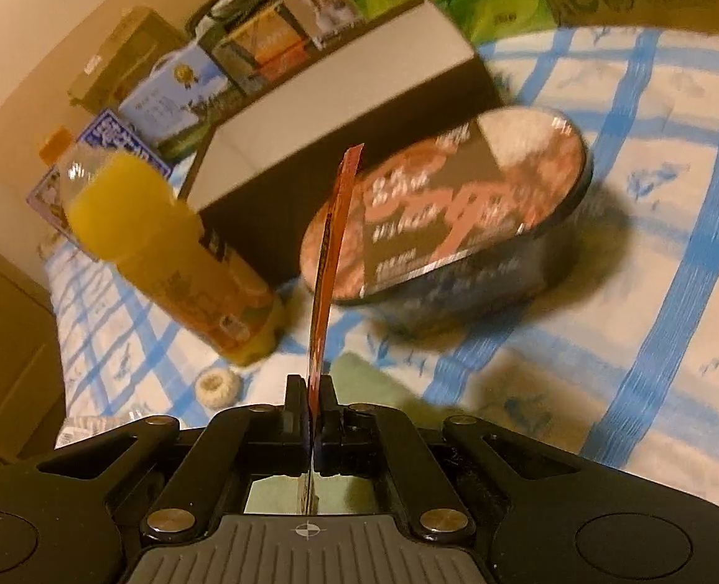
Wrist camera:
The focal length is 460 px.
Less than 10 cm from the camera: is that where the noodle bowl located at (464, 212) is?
No
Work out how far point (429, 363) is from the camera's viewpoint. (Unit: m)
0.326 m
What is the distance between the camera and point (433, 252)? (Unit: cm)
26.6 cm
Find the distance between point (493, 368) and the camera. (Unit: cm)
29.7 cm
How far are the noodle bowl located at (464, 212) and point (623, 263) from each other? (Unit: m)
0.123 m
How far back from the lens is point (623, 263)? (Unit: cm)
28.3 cm
